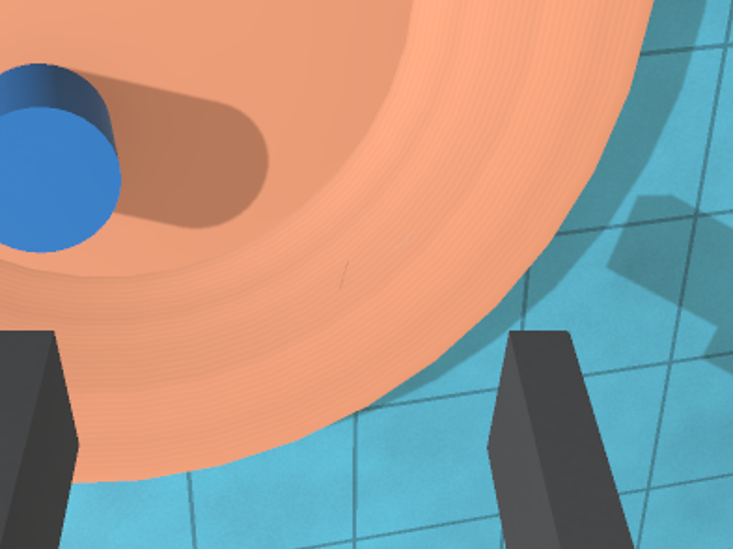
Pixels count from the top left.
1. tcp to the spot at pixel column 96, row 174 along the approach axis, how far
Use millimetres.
70mm
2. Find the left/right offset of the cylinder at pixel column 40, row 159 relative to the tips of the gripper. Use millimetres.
44mm left
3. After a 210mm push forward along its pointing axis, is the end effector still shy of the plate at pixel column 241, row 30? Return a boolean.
False
